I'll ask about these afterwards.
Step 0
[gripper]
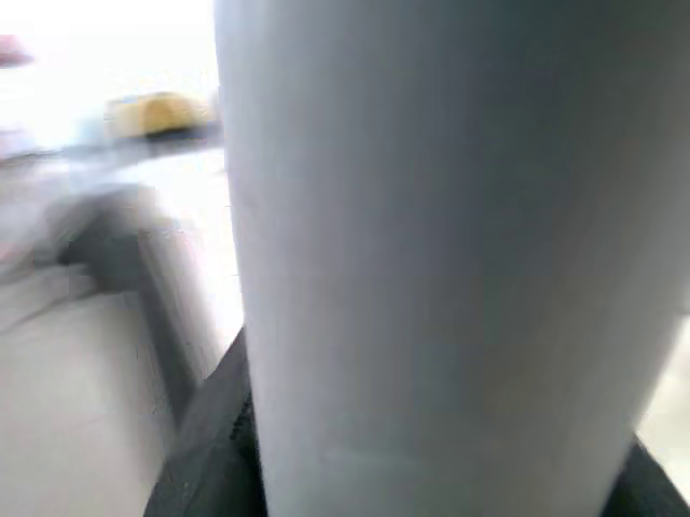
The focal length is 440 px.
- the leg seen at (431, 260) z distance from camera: 0.048 metres
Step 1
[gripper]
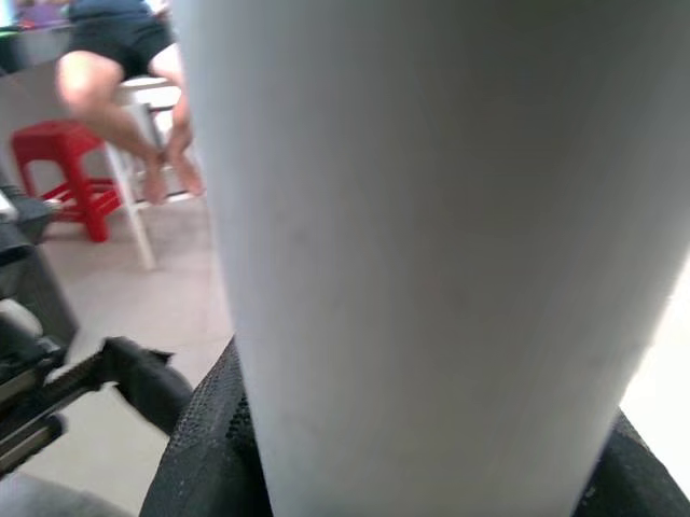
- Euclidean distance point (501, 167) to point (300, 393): 0.037 metres
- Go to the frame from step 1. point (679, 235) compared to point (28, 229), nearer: Point (679, 235)
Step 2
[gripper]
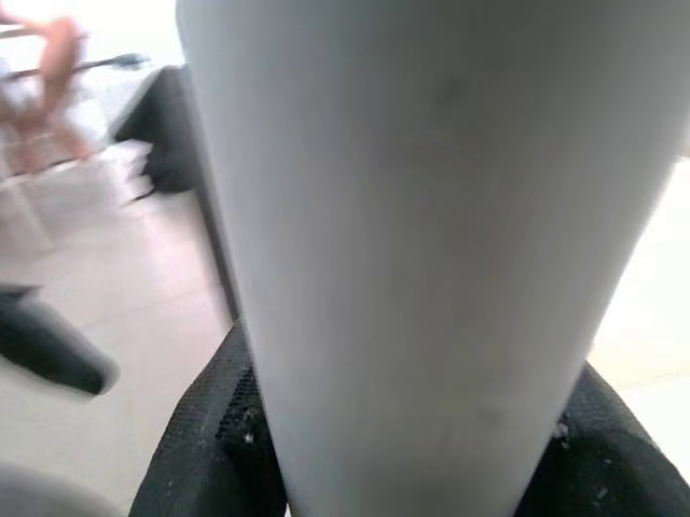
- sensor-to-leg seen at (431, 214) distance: 0.044 metres
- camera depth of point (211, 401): 0.062 metres
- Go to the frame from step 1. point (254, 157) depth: 0.043 metres
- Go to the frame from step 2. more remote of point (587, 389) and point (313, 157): Point (587, 389)
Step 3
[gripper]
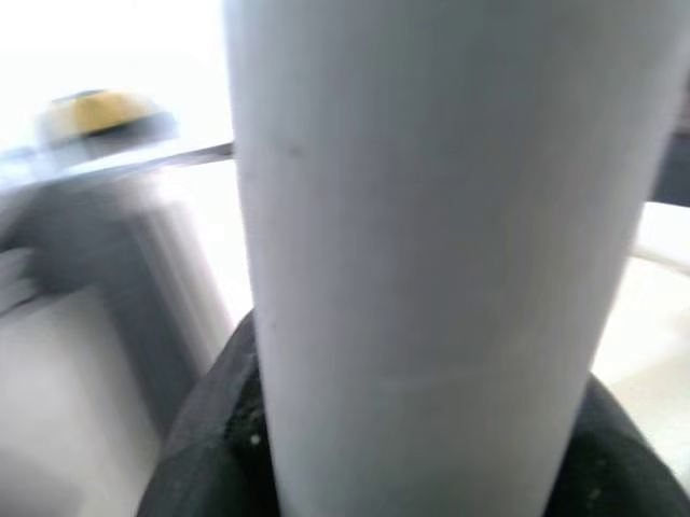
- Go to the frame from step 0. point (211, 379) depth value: 0.069 metres
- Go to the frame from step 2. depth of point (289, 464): 0.060 metres
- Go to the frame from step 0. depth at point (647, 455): 0.065 metres
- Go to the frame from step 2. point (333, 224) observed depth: 0.046 metres
